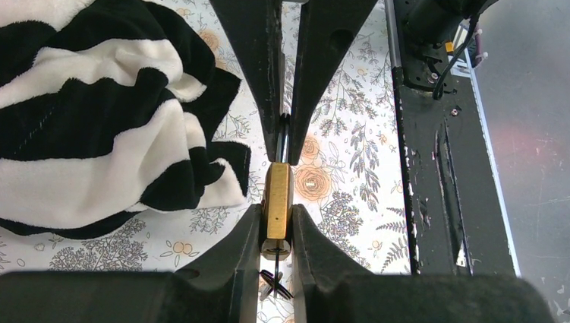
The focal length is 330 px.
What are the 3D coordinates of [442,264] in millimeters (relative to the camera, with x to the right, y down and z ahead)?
(167, 109, 342)

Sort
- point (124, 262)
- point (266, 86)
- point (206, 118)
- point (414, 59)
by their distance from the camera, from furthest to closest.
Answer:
point (414, 59) > point (206, 118) > point (124, 262) > point (266, 86)

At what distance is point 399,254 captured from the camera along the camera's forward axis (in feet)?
1.102

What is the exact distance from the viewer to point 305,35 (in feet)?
0.358

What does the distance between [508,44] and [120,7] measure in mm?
559

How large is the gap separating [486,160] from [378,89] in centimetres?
16.4

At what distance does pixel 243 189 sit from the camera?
0.311 m

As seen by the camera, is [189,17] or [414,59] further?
[414,59]

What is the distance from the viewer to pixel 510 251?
36.6cm

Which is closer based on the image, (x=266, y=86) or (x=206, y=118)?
(x=266, y=86)

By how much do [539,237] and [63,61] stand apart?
0.512 meters

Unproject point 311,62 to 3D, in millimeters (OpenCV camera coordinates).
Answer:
(10, -35, 118)

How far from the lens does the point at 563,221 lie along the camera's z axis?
40.2 cm

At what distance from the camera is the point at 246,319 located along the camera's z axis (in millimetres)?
71

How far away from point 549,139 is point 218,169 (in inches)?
18.27

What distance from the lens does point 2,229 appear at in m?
0.260

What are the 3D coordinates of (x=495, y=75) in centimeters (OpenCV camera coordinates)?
(31.1, -12.7, 48.4)

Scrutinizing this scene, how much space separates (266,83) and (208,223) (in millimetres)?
206

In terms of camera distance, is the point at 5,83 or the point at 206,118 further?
the point at 206,118

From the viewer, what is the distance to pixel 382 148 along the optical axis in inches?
15.12

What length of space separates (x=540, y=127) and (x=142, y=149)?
1.707 ft

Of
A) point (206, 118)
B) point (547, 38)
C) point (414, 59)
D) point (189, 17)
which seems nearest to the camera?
point (206, 118)

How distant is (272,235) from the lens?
11.6cm
